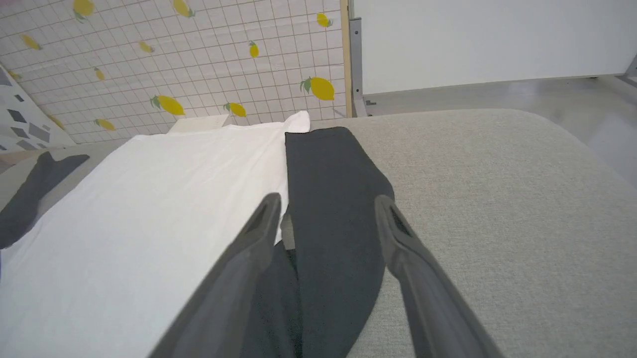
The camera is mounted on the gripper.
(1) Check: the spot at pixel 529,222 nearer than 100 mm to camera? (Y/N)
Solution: N.
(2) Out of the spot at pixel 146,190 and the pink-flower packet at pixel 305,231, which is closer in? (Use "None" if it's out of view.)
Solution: None
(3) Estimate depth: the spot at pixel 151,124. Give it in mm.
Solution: Approx. 1006 mm.
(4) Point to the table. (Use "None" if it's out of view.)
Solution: 497,199
